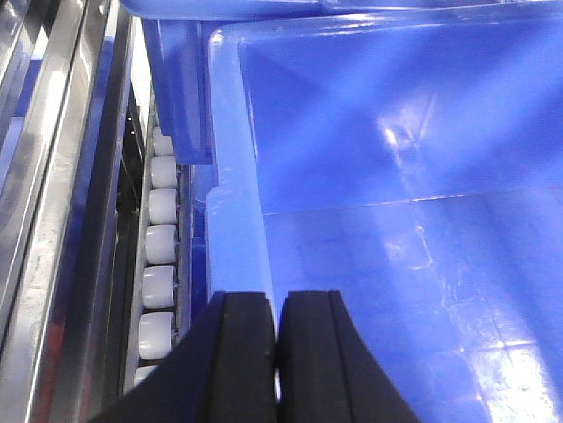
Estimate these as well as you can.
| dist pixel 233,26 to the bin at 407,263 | 22 cm |
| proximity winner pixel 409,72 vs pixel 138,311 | Pixel 409,72 |
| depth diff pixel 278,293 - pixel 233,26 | 10 cm |
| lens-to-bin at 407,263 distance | 38 cm |
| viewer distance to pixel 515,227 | 41 cm |
